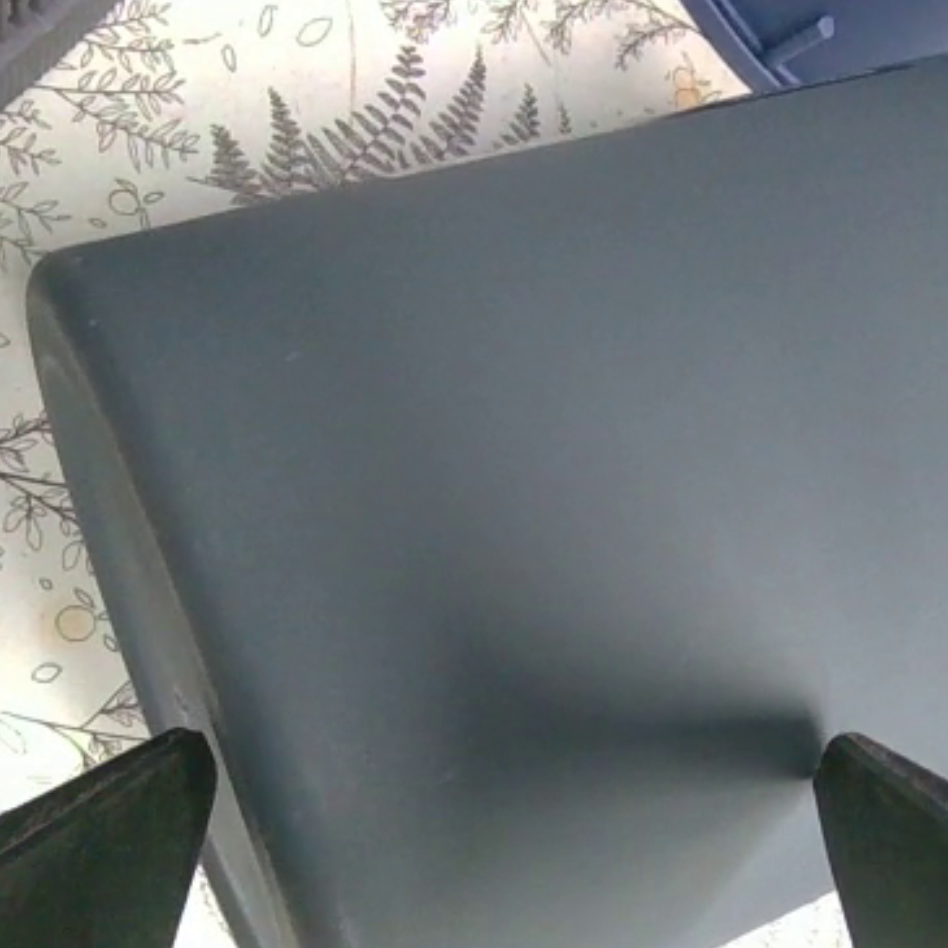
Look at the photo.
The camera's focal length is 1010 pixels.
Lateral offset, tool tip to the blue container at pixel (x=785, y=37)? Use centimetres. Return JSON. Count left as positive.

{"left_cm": -8.7}

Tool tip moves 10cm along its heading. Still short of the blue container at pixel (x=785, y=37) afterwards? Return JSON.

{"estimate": true}

